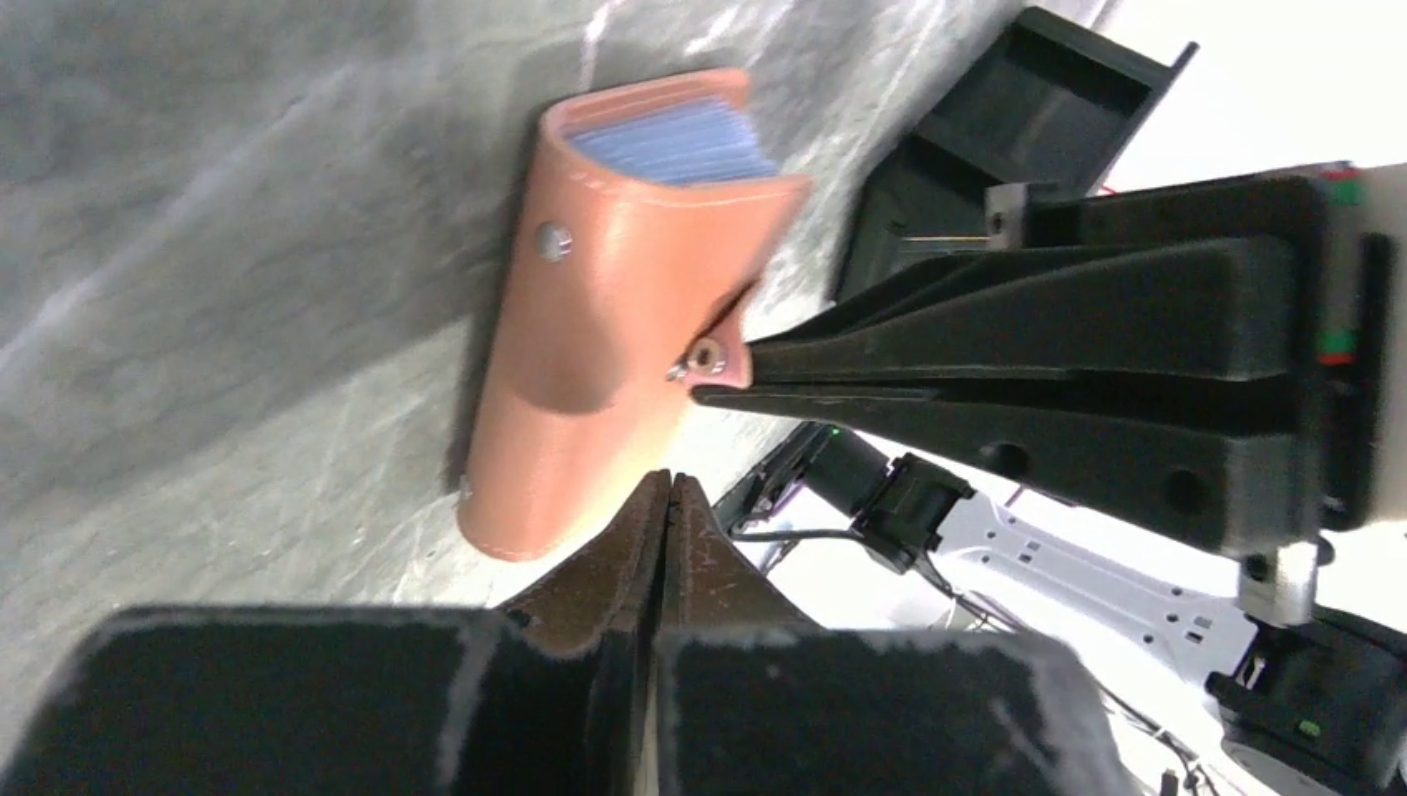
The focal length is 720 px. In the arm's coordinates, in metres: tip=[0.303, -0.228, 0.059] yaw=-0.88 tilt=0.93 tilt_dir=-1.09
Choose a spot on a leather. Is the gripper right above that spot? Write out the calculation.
Leather: at (608, 310)
Spot straight below the gripper: (584, 421)
Error right in the image ≈ 0.013 m
Error up in the image ≈ 0.025 m
Image right, in the arm's axes = (cos(yaw), sin(yaw)) = (cos(-0.88), sin(-0.88)) = (0.637, -0.771)
Image up, in the arm's axes = (-sin(yaw), cos(yaw)) = (0.771, 0.637)
Move = error right * image right + error up * image up = 0.013 * (0.637, -0.771) + 0.025 * (0.771, 0.637) = (0.028, 0.006) m
New position = tip + move = (0.303, -0.228) + (0.028, 0.006) = (0.331, -0.222) m
Distance to move = sqrt(0.028^2 + 0.006^2) = 0.029 m
Lined up (within 0.02 m)? 0.029 >= 0.02, so no
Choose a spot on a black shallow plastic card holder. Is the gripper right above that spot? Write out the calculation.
Black shallow plastic card holder: at (1047, 106)
Spot straight below the gripper: (584, 421)
Error right in the image ≈ 0.271 m
Error up in the image ≈ -0.076 m (measured in the arm's xy plane; from this camera angle, the point appears above the landing spot)
Image right, in the arm's axes = (cos(yaw), sin(yaw)) = (cos(-0.88), sin(-0.88)) = (0.637, -0.771)
Image up, in the arm's axes = (-sin(yaw), cos(yaw)) = (0.771, 0.637)
Move = error right * image right + error up * image up = 0.271 * (0.637, -0.771) + (-0.076) * (0.771, 0.637) = (0.114, -0.257) m
New position = tip + move = (0.303, -0.228) + (0.114, -0.257) = (0.417, -0.485) m
Distance to move = sqrt(0.114^2 + (-0.257)^2) = 0.281 m
Lined up (within 0.02 m)? 0.281 >= 0.02, so no
